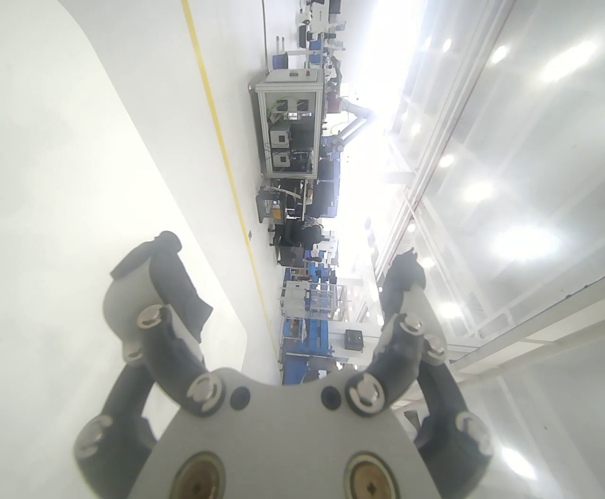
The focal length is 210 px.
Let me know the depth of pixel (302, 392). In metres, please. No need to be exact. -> Approximately 0.07 m.
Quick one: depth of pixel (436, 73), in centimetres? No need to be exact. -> Approximately 528 cm.
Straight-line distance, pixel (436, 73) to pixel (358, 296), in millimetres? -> Approximately 6256 mm.
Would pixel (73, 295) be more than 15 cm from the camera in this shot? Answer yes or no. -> Yes.
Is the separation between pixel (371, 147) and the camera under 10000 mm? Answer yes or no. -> Yes.
